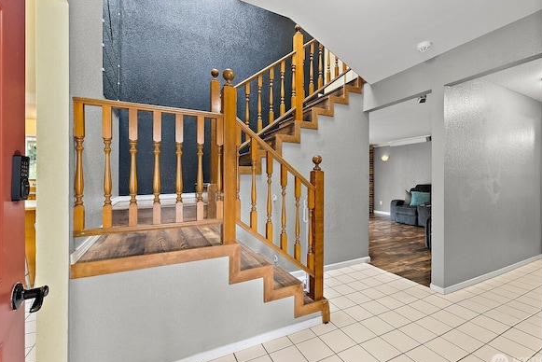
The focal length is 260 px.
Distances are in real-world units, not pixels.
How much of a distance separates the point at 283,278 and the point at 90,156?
1.82 metres

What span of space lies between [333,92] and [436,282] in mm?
2827

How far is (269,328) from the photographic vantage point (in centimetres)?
208

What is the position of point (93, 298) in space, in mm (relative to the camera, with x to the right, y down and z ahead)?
(-1061, 701, 1594)

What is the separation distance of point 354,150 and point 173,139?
8.61 feet

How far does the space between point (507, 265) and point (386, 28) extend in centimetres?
360

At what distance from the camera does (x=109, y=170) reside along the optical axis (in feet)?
5.42

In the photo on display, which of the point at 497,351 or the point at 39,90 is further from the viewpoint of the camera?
the point at 497,351

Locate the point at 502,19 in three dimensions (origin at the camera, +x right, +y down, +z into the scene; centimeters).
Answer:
(199, -139, 213)

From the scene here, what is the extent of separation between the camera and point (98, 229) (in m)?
1.60

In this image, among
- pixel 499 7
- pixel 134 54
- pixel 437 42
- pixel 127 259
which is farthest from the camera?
pixel 134 54

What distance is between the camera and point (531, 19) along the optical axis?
206 cm

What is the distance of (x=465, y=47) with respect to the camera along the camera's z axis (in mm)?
2546

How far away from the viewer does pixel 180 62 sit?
389cm

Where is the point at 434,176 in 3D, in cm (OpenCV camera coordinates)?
(190, -5, 295)

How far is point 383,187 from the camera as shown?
8864 millimetres

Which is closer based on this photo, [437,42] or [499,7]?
[499,7]

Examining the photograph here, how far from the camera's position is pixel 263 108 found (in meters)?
4.42

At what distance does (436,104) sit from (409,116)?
7.53 feet

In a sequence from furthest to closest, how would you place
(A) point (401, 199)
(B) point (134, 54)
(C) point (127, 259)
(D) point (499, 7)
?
(A) point (401, 199) > (B) point (134, 54) > (D) point (499, 7) > (C) point (127, 259)

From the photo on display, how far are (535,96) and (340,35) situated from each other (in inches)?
144

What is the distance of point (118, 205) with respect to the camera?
10.9 feet
